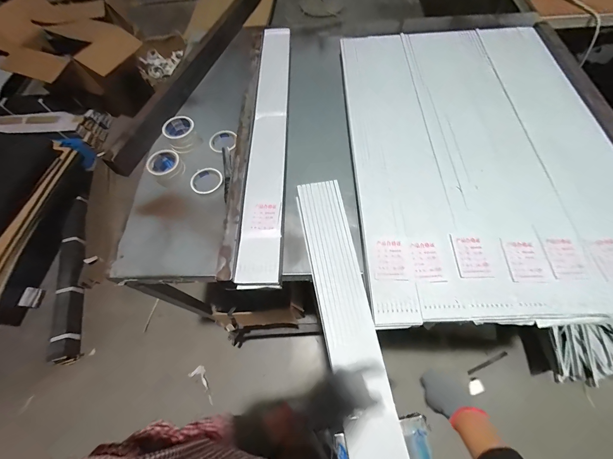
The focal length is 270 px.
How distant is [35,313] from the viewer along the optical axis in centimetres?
136.8

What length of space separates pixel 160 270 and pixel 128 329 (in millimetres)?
957

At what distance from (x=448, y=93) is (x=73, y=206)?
1924mm

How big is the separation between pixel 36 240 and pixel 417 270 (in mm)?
1823

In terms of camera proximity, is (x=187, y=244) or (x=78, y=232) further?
(x=78, y=232)

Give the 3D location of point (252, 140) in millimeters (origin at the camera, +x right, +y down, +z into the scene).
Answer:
(-157, -259, 786)

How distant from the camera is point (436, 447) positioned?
1.180 meters

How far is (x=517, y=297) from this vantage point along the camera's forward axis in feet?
1.885

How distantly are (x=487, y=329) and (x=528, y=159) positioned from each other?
0.865 m

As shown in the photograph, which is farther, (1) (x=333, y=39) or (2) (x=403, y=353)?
(2) (x=403, y=353)

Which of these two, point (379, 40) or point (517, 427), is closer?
point (379, 40)

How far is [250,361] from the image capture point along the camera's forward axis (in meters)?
1.345

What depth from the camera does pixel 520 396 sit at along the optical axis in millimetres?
1301

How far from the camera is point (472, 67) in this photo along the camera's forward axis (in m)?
0.875

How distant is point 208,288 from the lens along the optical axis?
3.914 feet

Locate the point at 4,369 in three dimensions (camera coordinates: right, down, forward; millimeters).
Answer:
(-1399, 650, 1254)

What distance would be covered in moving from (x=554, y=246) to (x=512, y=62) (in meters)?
0.631

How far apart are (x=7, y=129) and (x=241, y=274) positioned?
6.688 feet

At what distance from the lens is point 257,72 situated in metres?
0.924

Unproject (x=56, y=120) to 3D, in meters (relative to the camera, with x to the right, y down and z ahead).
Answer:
(-1.547, -0.676, 1.677)

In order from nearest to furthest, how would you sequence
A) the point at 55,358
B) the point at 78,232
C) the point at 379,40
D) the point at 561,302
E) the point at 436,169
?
1. the point at 561,302
2. the point at 436,169
3. the point at 379,40
4. the point at 55,358
5. the point at 78,232

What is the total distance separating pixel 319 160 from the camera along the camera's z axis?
0.922 m

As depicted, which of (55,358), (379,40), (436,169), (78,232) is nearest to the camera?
(436,169)
